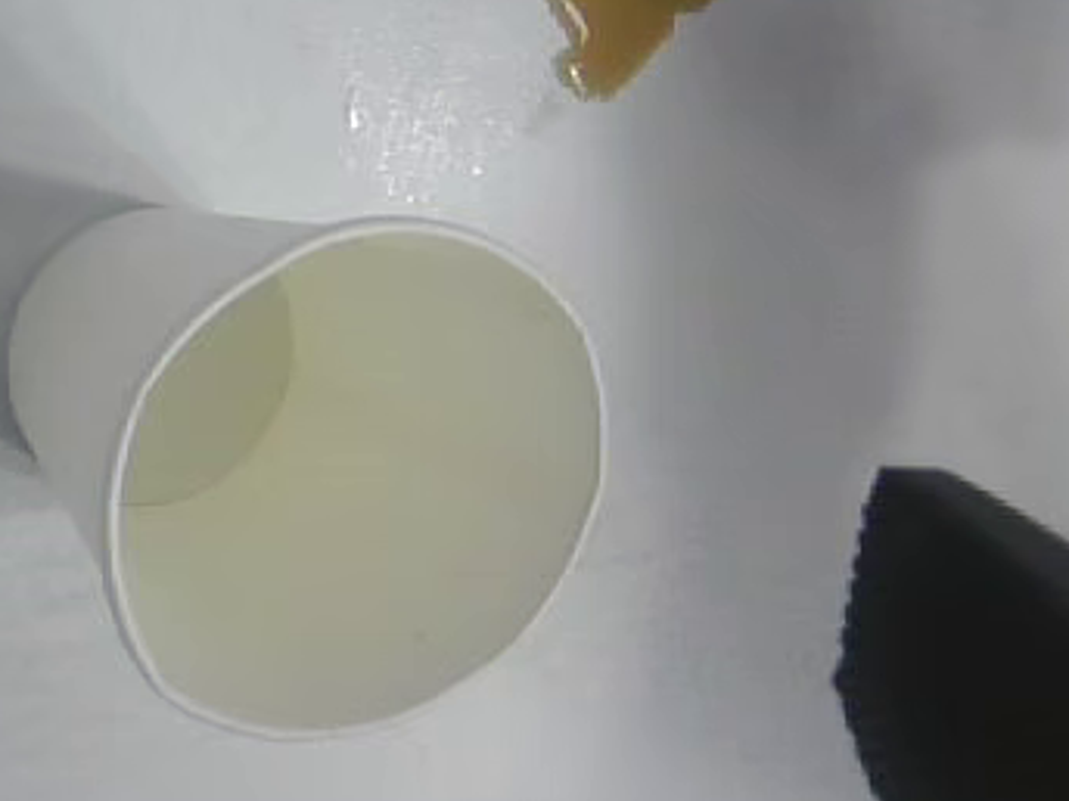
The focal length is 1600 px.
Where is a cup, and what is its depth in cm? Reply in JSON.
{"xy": [321, 439], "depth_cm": 26.7}
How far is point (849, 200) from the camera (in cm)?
32.5
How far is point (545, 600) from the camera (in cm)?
21.0
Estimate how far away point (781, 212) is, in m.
0.319
